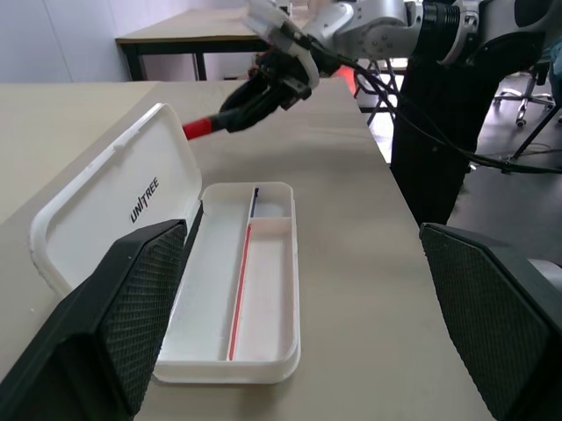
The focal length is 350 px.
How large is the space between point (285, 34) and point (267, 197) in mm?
152

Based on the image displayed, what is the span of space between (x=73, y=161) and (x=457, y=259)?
1.520 feet

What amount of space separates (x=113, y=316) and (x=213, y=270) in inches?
7.64

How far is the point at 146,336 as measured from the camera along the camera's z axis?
74mm

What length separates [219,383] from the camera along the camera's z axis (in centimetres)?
18.2

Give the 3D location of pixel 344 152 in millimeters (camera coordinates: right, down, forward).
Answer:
(79, -73, 419)

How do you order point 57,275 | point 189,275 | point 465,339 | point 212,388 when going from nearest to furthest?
point 465,339, point 57,275, point 212,388, point 189,275

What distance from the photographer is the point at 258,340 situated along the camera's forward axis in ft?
0.650

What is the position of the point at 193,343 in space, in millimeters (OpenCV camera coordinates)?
(-50, 76, 199)

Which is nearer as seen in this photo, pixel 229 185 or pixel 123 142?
pixel 123 142

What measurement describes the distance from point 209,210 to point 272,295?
123 mm

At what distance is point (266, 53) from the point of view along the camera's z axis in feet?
1.183

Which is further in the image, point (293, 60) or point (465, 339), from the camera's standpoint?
point (293, 60)

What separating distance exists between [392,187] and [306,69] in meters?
0.148

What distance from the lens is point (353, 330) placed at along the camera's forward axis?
0.206 m

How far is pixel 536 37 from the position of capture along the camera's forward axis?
320mm

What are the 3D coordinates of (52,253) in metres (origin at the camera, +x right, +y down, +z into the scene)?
(-0.096, 0.018, 0.144)

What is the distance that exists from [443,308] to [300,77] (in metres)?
0.315

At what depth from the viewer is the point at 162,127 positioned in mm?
283

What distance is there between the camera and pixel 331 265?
0.256 m

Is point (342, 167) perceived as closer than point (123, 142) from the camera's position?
No

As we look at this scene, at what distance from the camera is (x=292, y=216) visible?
0.287 m

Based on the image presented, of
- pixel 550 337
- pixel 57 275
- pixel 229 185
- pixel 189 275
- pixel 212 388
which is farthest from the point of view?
pixel 229 185
